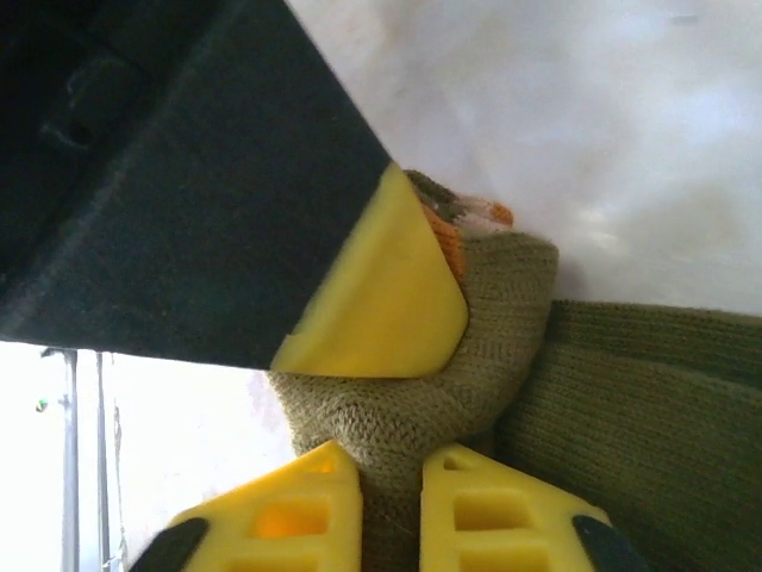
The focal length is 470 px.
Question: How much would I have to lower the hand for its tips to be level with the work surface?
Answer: The tips are 28 millimetres up.

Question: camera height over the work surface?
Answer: The camera is at 107 millimetres.

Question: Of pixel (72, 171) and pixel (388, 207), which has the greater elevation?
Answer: It's pixel (72, 171).

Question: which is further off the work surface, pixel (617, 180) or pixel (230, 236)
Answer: It's pixel (230, 236).

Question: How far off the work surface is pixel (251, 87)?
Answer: It's 78 millimetres up.

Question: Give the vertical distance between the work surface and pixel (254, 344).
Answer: It's 65 millimetres up.

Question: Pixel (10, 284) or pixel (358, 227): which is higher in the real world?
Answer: It's pixel (10, 284).

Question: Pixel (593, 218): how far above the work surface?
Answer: It's 0 millimetres up.

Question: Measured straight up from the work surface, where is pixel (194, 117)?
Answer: Its height is 82 millimetres.

